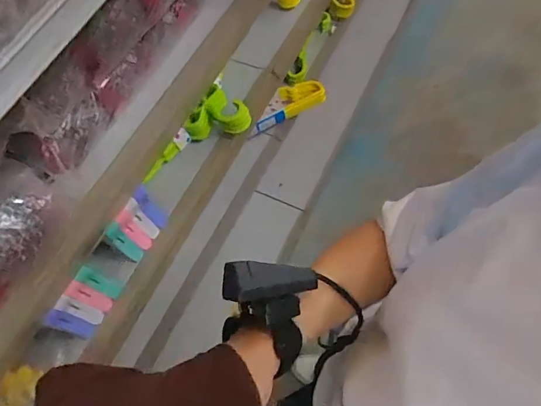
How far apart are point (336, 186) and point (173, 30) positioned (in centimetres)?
154.5

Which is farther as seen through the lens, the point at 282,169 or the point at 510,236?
the point at 282,169

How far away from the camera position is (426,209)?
0.370 m

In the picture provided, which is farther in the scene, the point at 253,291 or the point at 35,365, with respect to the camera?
the point at 35,365

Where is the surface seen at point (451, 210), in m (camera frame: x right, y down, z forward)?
(0.137, 0.006, 0.329)

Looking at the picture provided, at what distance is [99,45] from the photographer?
0.515 meters

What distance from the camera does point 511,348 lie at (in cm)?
22.1

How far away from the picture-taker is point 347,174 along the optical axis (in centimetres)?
211.4

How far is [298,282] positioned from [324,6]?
121.7cm

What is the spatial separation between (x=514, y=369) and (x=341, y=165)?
1911mm

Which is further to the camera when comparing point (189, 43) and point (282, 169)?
point (282, 169)

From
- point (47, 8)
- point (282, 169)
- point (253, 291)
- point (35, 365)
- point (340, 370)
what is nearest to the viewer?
point (253, 291)

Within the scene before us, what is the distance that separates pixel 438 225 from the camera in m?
0.340

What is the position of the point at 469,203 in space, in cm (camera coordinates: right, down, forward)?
(14.3, 0.0, 31.0)

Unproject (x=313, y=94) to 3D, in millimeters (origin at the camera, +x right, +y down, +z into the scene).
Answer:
(115, -293, 1169)

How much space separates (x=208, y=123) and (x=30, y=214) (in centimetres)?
44.3

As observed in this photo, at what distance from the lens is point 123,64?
573mm

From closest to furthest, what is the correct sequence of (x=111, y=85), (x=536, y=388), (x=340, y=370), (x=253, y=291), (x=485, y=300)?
(x=536, y=388)
(x=485, y=300)
(x=253, y=291)
(x=340, y=370)
(x=111, y=85)

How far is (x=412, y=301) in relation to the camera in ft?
1.117

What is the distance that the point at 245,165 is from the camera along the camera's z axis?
3.732 feet

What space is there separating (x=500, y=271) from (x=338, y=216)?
1.932 meters

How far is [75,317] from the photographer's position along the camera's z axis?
2.236 ft

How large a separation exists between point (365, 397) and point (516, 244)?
0.578 ft
